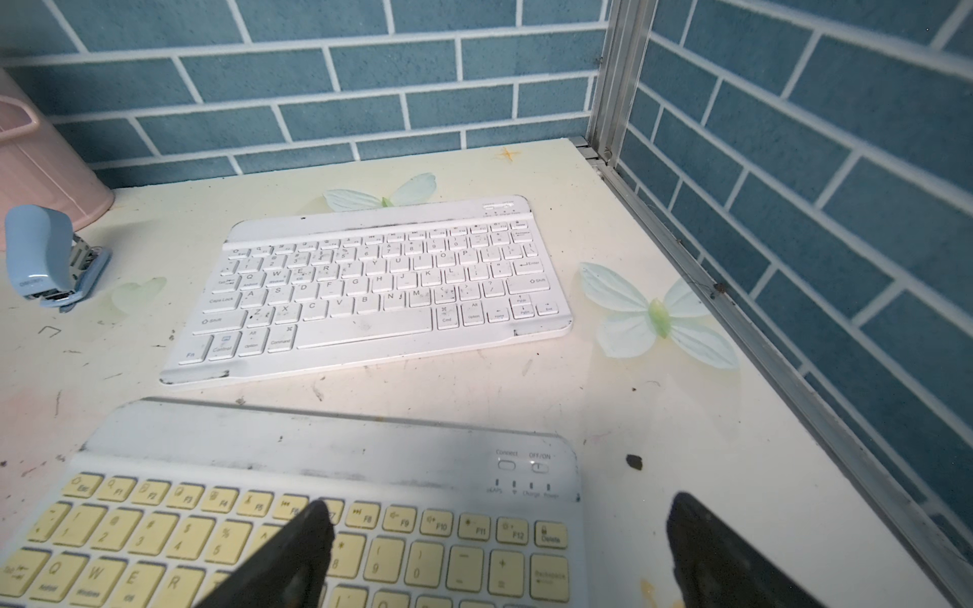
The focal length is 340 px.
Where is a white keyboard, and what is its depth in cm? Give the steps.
Pixel: (349, 288)
Opposite edges: (195, 307), (551, 262)
Apparent span = sqrt((551 - 195)**2 + (307 - 262)**2) = 359 px
Physical span ~ 25.6 cm
Distance from the camera = focal length * physical span / apparent span = 340 * 25.6 / 359 = 24.2 cm
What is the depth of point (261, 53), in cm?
31.1
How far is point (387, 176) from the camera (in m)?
0.352
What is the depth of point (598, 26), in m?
0.346
